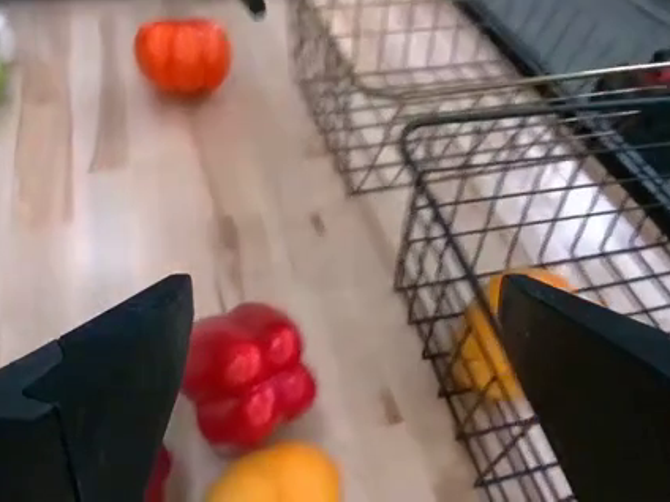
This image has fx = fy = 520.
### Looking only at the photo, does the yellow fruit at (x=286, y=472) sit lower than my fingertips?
Yes.

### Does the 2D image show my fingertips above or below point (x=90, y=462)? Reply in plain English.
The fingertips appear above point (x=90, y=462) in the 2D image.

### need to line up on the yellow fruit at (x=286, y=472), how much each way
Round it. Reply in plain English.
Move the gripper 2 centimeters to the left and 13 centimeters down.

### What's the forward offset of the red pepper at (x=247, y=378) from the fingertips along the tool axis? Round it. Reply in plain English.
Looks like 9 centimeters.

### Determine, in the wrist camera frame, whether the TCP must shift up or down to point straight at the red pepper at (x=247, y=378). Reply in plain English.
Nudge it down.

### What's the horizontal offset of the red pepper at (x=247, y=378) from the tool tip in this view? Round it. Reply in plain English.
About 4 centimeters to the left, I think.

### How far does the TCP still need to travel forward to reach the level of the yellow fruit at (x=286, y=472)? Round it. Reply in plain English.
Something like 8 centimeters.

